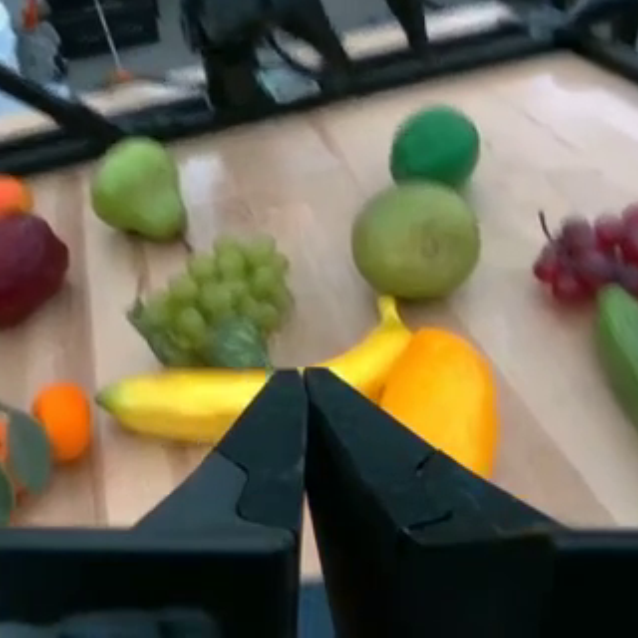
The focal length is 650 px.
- Keeping the green round fruit @ [417, 238] where it is, which way must the banana @ [182, 405] be moved to reach it, right or left?
- Right.
- Assuming the green round fruit @ [417, 238] stays put, should the banana @ [182, 405] be carried down or up in the picture to reach it?
- Up.
- Is the width of the green round fruit @ [417, 238] over 0.2 m?
- No.
